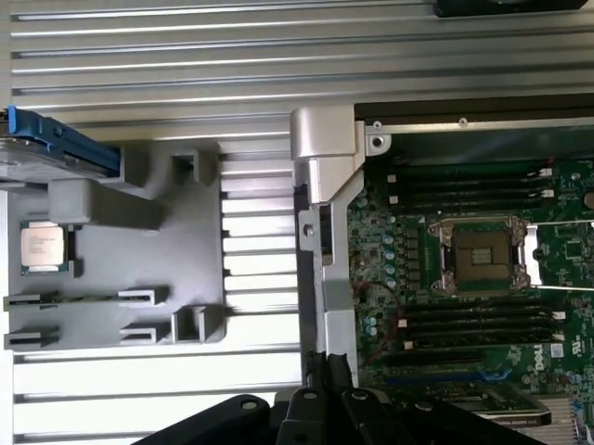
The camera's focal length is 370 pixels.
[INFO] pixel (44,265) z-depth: 0.354 m
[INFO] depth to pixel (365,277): 0.357 m
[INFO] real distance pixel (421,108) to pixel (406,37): 0.227 m
